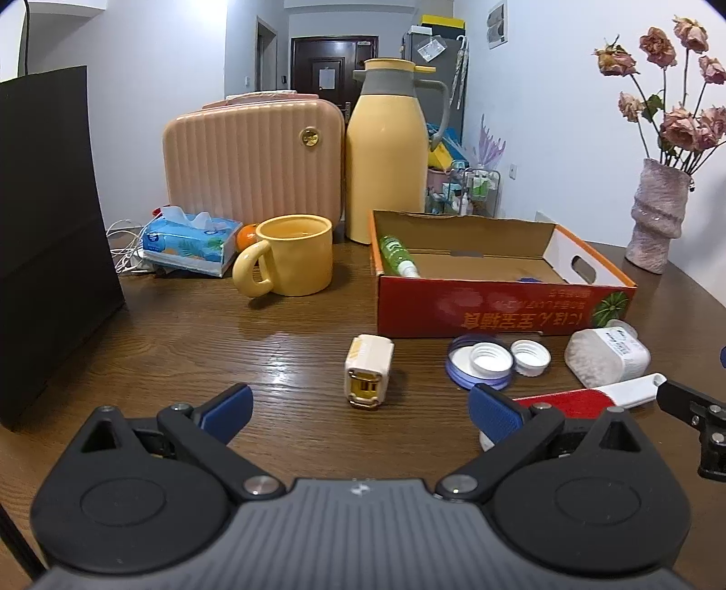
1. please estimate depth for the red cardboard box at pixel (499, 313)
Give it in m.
0.328
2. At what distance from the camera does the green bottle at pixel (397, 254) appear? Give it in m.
0.459
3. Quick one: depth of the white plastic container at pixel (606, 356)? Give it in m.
0.259
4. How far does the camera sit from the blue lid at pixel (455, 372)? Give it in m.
0.291
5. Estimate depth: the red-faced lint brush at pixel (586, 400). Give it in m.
0.226
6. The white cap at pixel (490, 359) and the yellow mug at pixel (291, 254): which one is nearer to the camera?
white cap
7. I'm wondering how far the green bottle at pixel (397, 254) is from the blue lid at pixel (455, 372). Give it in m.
0.215
